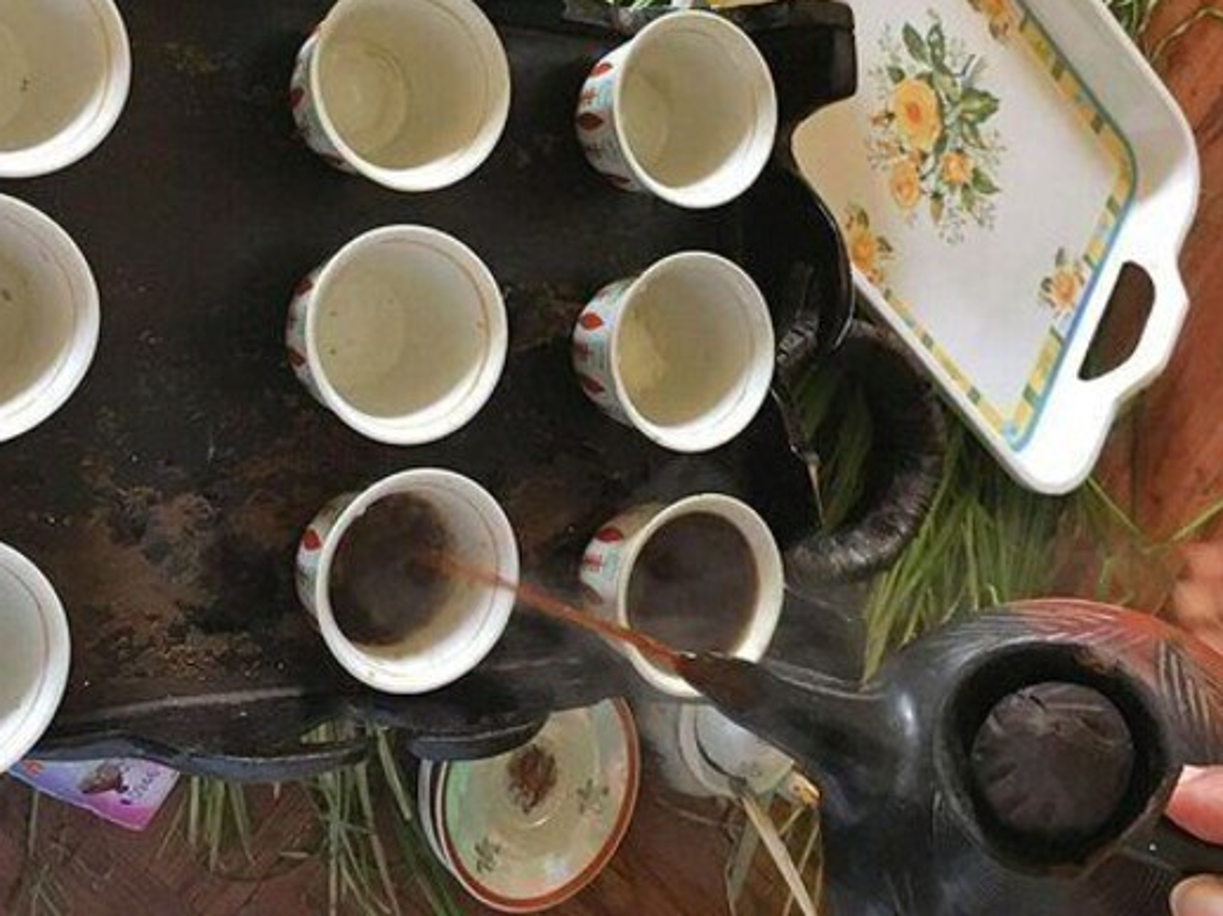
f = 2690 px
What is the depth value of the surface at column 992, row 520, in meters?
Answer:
About 1.077 meters.
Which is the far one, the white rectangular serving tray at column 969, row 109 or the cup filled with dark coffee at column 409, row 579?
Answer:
Probably the white rectangular serving tray.
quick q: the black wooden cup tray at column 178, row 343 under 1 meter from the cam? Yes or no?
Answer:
yes
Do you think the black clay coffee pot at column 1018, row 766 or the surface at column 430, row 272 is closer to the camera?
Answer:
The black clay coffee pot at column 1018, row 766, it seems.
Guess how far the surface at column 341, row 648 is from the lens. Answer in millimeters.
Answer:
I'd say 779 millimeters.
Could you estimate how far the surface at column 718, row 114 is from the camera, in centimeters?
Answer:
About 88.5 centimeters.
